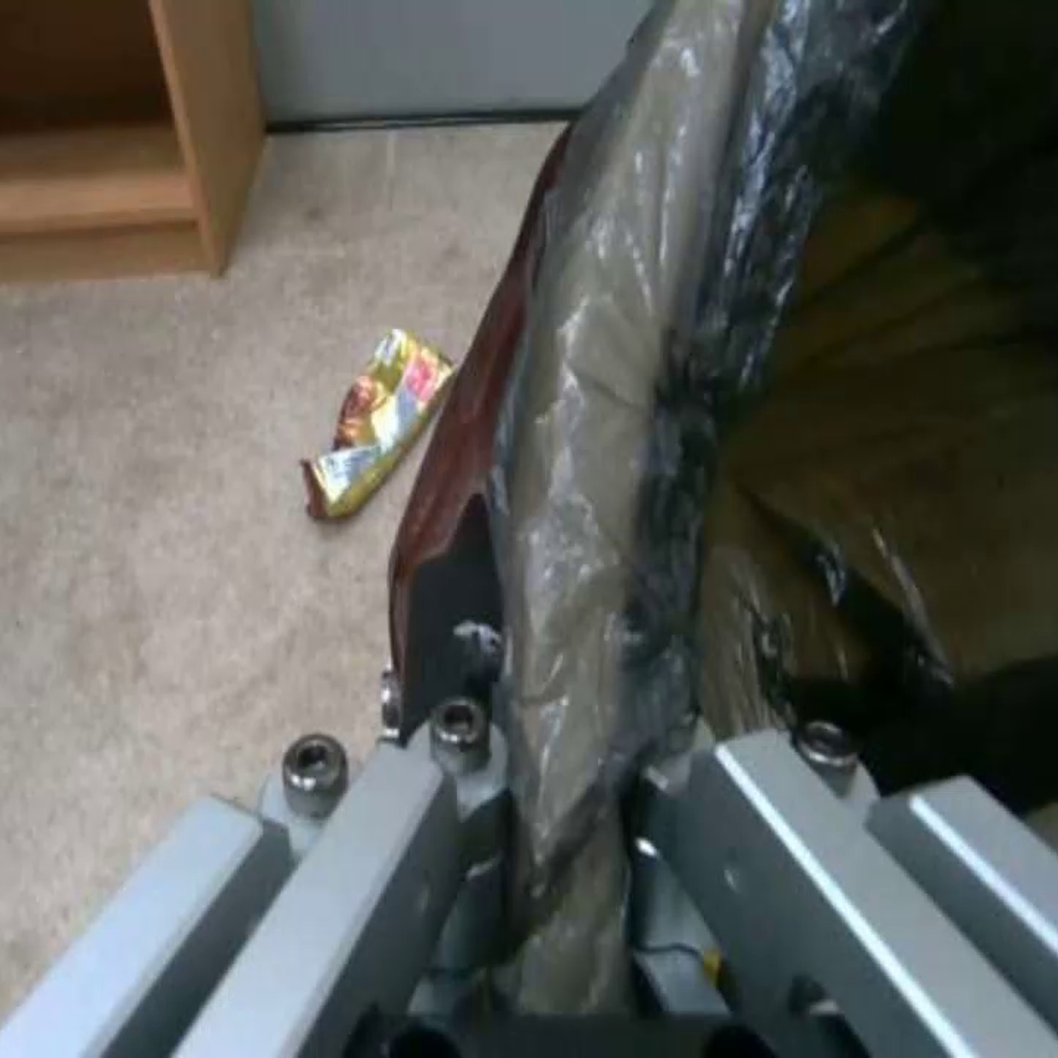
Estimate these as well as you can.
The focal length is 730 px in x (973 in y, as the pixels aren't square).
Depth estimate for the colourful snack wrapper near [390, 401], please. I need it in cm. Approximately 66.3 cm
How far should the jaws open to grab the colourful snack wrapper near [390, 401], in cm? Approximately 6.5 cm
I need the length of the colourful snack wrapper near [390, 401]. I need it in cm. Approximately 18.2 cm
